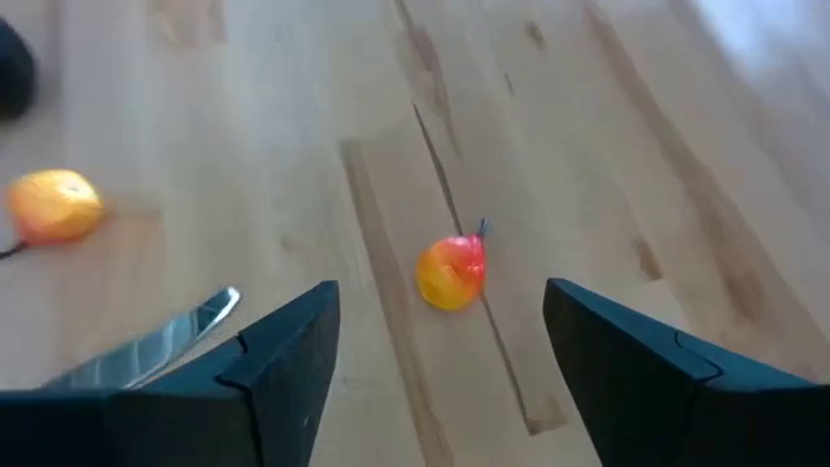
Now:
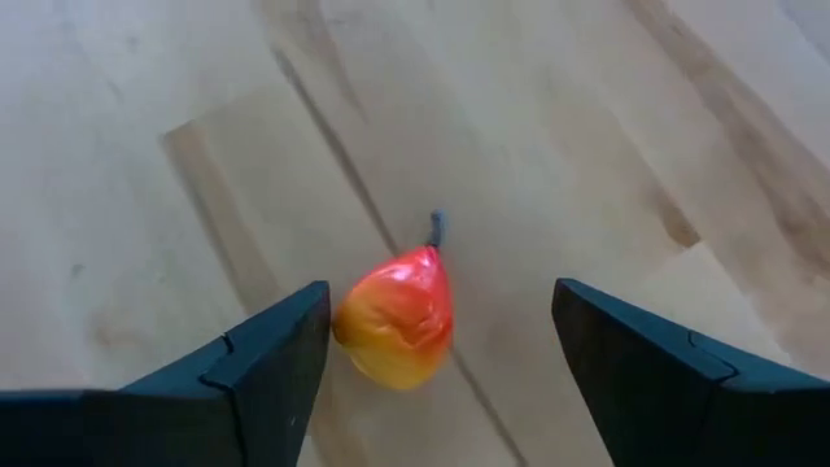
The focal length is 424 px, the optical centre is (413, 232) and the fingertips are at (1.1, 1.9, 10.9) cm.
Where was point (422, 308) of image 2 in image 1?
[469, 261]
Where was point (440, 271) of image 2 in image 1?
[481, 248]
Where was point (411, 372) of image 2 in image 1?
[455, 298]
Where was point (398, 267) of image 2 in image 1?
[459, 238]
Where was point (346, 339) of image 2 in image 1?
[422, 275]
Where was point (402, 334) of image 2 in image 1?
[456, 271]
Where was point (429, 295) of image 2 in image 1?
[474, 256]
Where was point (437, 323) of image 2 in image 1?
[476, 272]
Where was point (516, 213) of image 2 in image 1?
[538, 231]
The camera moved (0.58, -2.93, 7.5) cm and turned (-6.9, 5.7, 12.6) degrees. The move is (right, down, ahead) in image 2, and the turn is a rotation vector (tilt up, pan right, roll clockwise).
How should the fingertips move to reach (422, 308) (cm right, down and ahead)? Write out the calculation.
Match in image 1: (469, 261)
Lens distortion: small
Corrected for the turn = (469, 261) rotated by (6.9, -5.7, -12.6) degrees = (426, 202)
Shift in y = 202 - 308 = -106 px
Pixels from centre = 202 - 232 = -30 px
Depth = (focal length · move down - pixels from centre · move ahead) / shift = (424 · (-2.93) - (-30) · 7.5) / (-106) = (-1242.32 - (-225)) / (-106) = -1017.32 / (-106) = 9.6 cm
Right of the camera = (x - centre x) · depth / focal length = (422 - 413) · 9.6 / 424 = 0.2 cm
Down from the camera = (y - centre y) · depth / focal length = (308 - 232) · 9.6 / 424 = 1.7 cm
From the fingertips = (right, down, depth) - fingertips = (0.2, 1.7, 9.6) - (1.1, 1.9, 10.9) = (-0.9, -0.2, -1.3) cm
Between the fingers? yes
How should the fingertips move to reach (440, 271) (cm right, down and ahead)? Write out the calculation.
Match in image 1: (481, 248)
Lens distortion: small
Corrected for the turn = (481, 248) rotated by (6.9, -5.7, -12.6) degrees = (435, 187)
Shift in y = 187 - 271 = -84 px
Pixels from centre = 187 - 232 = -45 px
Depth = (focal length · move down - pixels from centre · move ahead) / shift = (424 · (-2.93) - (-45) · 7.5) / (-84) = (-1242.32 - (-337.5)) / (-84) = -904.82 / (-84) = 10.8 cm
Right of the camera = (x - centre x) · depth / focal length = (440 - 413) · 10.8 / 424 = 0.7 cm
Down from the camera = (y - centre y) · depth / focal length = (271 - 232) · 10.8 / 424 = 1.0 cm
From the fingertips = (right, down, depth) - fingertips = (0.7, 1.0, 10.8) - (1.1, 1.9, 10.9) = (-0.4, -0.9, -0.1) cm
Between the fingers? yes
